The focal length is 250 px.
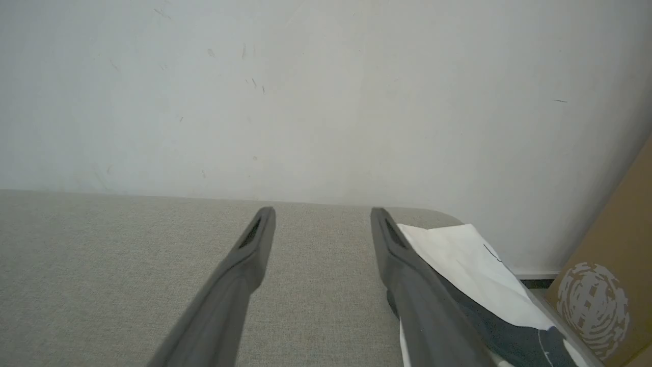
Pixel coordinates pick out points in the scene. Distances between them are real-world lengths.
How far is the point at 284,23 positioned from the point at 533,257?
91.0cm

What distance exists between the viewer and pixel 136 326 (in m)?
0.227

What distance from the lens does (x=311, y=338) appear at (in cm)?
23.3

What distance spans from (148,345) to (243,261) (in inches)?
8.65

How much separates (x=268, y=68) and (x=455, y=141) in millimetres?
432

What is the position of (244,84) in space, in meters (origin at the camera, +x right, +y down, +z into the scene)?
(-0.159, -0.196, 0.498)

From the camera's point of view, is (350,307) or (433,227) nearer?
(350,307)

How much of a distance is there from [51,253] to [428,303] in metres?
0.435

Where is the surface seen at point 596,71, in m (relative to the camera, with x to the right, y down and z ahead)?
(0.581, -0.237, 0.498)

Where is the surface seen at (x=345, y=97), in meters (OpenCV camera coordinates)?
(0.044, -0.175, 0.511)

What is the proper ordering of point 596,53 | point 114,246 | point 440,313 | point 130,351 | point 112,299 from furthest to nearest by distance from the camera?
point 596,53, point 114,246, point 112,299, point 130,351, point 440,313

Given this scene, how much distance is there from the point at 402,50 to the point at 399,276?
50.2 cm

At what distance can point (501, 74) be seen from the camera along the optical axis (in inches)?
19.61

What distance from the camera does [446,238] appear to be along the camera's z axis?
1.116 ft

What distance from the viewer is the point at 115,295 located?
0.252 meters

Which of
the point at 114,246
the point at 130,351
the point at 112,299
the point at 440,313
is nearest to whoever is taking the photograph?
the point at 440,313

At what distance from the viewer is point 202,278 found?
28.2 cm

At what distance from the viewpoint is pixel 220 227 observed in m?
0.374

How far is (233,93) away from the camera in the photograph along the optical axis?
505mm

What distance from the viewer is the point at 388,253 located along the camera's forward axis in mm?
84

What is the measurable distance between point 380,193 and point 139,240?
48.1 cm

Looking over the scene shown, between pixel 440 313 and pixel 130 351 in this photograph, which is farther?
pixel 130 351

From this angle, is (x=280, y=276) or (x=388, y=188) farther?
(x=388, y=188)
